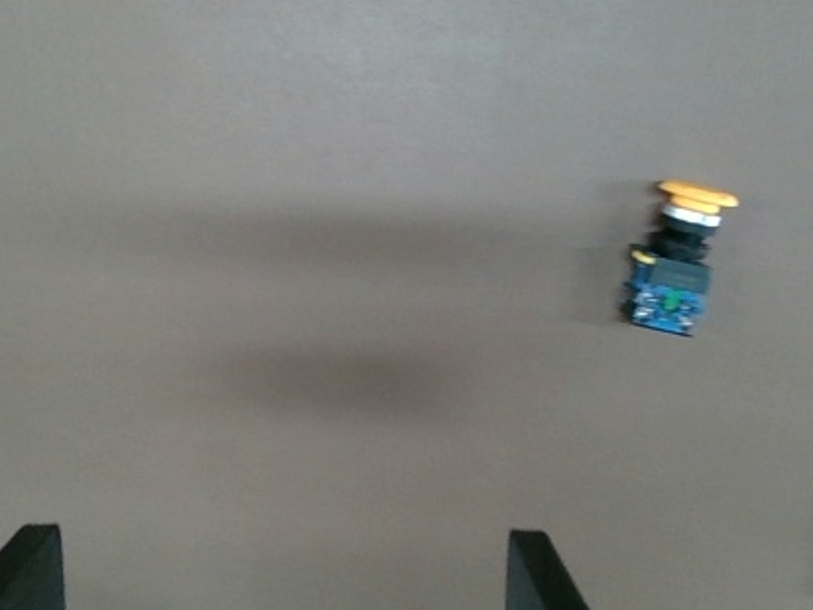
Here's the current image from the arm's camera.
| sideways move to the orange-capped button at 676,260 | 19 centimetres to the right |
| forward gap from the fingertips along the gripper's axis to the orange-capped button at 676,260 | 25 centimetres |
| Up/down (gripper camera) from the tool axis to the orange-capped button at 676,260 | up |
